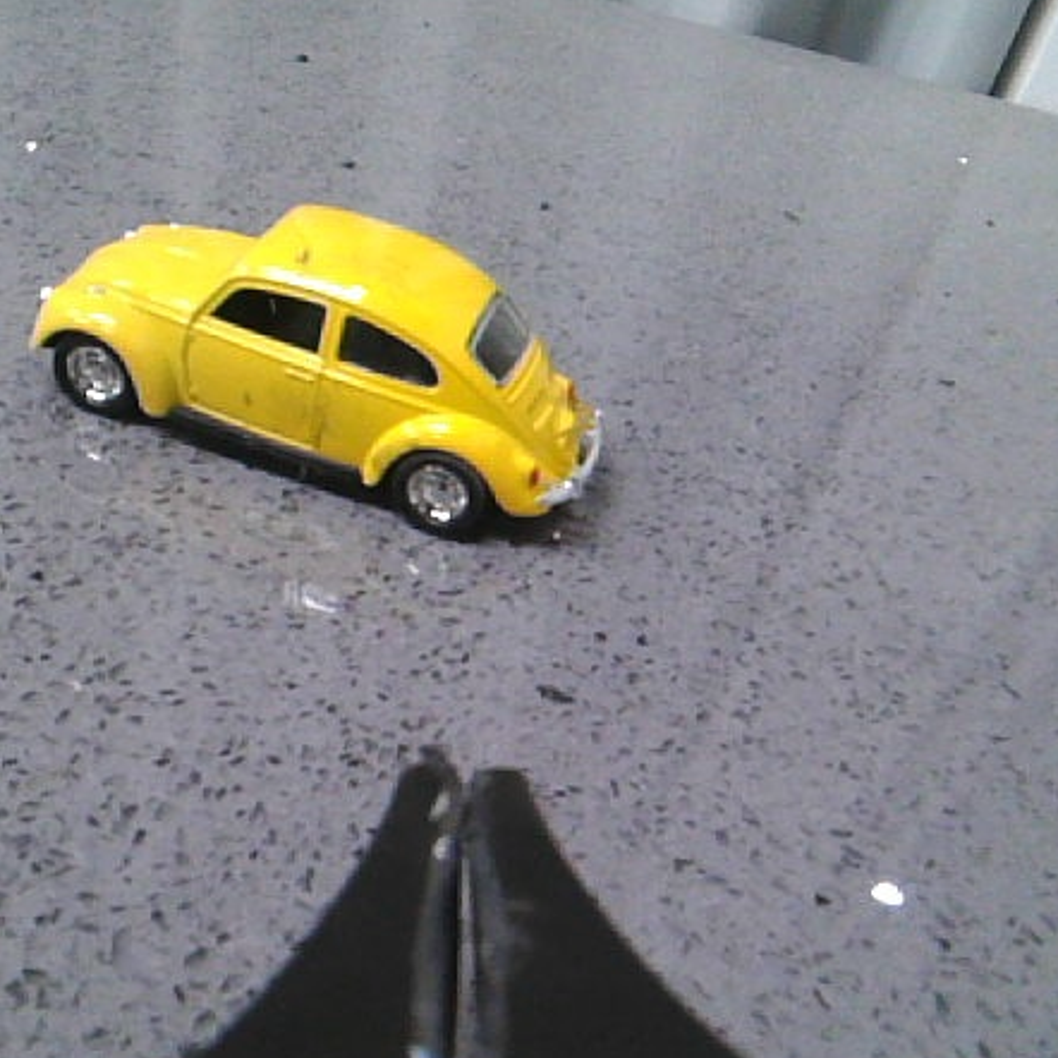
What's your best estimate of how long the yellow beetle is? 10.5 centimetres
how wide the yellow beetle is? 4.6 centimetres
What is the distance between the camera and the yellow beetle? 20.5 centimetres
